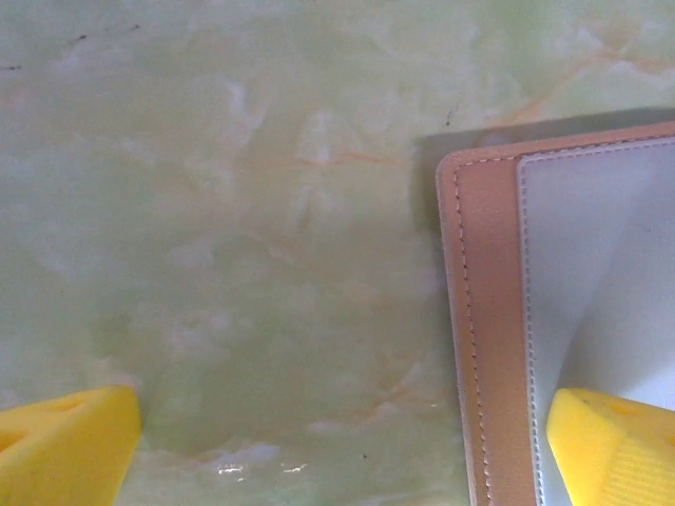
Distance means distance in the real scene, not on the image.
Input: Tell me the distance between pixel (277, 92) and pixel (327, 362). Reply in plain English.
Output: Looks like 2.5in.
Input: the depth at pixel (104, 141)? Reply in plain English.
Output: About 3.6in from the camera.
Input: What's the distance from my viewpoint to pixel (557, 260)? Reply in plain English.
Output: Its depth is about 3.7in.
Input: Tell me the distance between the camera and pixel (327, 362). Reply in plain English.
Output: 3.8in from the camera.
